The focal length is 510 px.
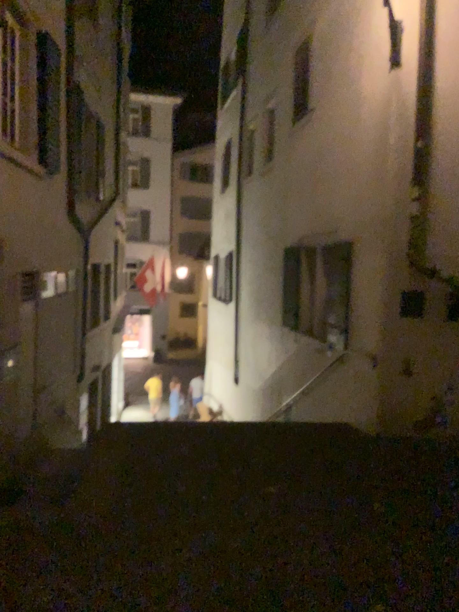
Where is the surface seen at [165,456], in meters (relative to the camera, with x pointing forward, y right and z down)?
(4.69, -0.58, 1.44)

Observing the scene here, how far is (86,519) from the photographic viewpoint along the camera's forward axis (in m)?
3.43

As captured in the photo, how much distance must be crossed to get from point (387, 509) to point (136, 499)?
72.1 inches

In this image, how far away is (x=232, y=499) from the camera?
12.4ft

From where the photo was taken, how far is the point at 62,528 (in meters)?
3.29

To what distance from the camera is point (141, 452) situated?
190 inches

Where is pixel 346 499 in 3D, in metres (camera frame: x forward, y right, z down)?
(3.86, 0.89, 1.51)

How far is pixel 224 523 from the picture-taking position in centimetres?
343

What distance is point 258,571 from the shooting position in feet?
9.53

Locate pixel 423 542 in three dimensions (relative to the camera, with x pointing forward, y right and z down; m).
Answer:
(3.31, 1.26, 1.57)

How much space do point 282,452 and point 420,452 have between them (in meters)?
1.33

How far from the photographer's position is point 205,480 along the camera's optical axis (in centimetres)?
413

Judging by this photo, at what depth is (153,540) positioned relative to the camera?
319cm

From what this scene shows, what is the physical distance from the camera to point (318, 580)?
2.85 m
